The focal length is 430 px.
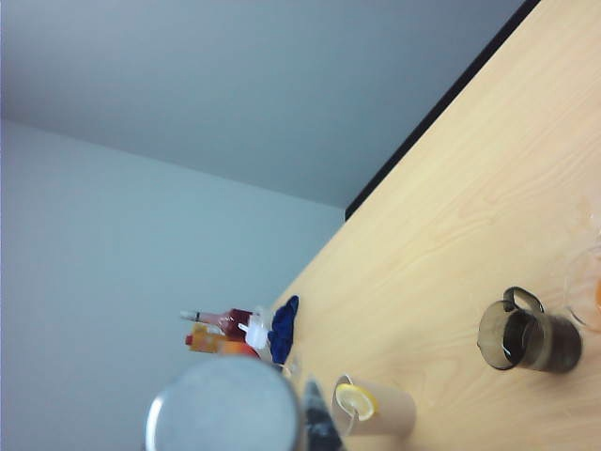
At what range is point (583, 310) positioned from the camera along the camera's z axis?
0.315 meters

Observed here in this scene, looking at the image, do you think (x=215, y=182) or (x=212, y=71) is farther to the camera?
(x=215, y=182)

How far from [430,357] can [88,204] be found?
94.39 inches

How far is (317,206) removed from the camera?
9.846ft

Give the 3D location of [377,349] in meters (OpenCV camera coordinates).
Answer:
(0.117, 0.203, 0.696)

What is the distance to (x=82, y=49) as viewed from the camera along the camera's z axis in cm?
201.2

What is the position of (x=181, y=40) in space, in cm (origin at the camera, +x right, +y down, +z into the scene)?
(-55.7, -82.1, 192.4)

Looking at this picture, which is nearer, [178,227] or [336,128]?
[336,128]

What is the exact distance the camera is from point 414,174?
0.715 metres

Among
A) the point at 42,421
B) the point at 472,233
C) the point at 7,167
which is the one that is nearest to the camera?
the point at 472,233

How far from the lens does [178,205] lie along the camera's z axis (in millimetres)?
2651

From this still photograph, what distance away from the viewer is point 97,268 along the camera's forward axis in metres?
2.321

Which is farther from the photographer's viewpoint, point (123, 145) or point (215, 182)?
point (215, 182)

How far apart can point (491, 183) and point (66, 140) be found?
272.1 centimetres

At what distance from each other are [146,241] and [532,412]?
2.368 meters

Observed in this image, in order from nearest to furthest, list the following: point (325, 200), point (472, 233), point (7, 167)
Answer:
1. point (472, 233)
2. point (7, 167)
3. point (325, 200)

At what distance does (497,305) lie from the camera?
395 millimetres

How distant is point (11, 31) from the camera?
1.953 meters

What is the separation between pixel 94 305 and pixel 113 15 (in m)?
1.403

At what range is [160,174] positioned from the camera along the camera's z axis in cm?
270.9

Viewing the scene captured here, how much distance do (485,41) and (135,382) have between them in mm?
2247

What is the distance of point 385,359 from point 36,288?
213.4cm

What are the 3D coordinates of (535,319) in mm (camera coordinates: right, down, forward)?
(193, 80, 360)
